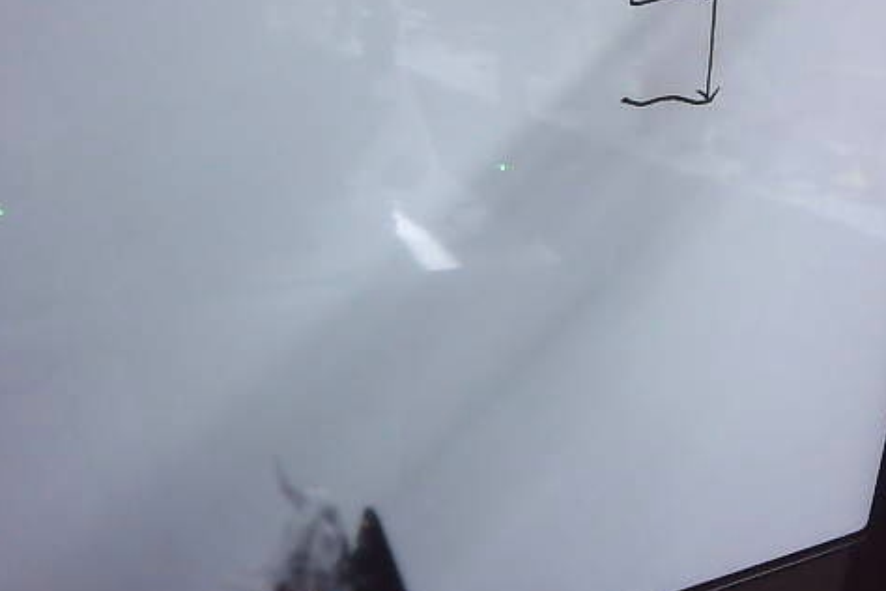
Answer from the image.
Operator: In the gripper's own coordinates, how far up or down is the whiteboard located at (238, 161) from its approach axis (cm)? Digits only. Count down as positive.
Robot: +10.1
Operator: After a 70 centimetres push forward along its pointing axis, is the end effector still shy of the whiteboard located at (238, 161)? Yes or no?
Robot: no
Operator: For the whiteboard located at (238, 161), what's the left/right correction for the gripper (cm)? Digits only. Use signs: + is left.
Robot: +8.5
